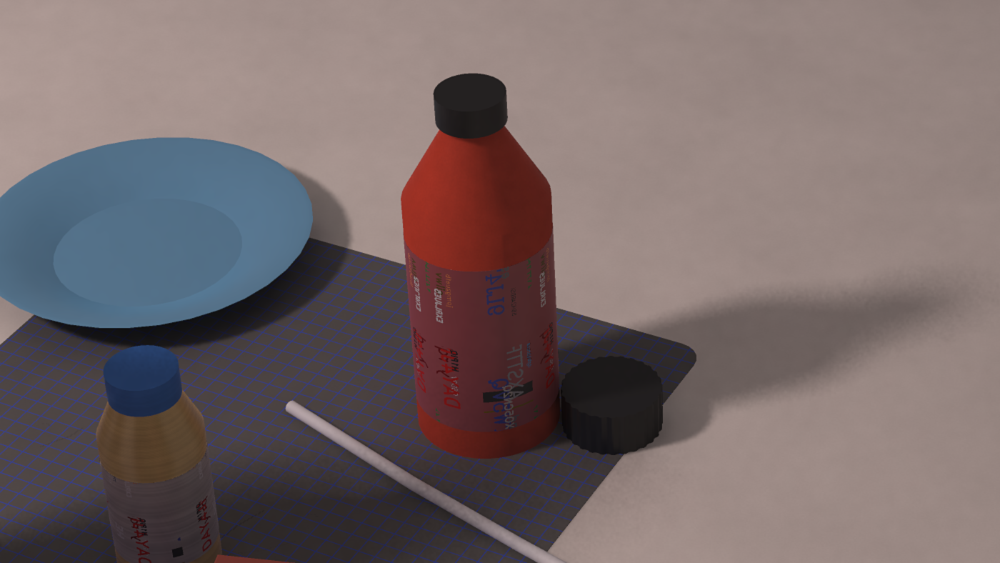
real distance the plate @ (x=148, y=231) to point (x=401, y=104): 0.168 m
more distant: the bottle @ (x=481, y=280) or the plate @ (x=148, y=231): the plate
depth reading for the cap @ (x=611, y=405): 1.175 m
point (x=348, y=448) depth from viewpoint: 1.186 m
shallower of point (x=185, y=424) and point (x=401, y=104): point (x=185, y=424)
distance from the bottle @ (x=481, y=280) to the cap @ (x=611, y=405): 0.092 m
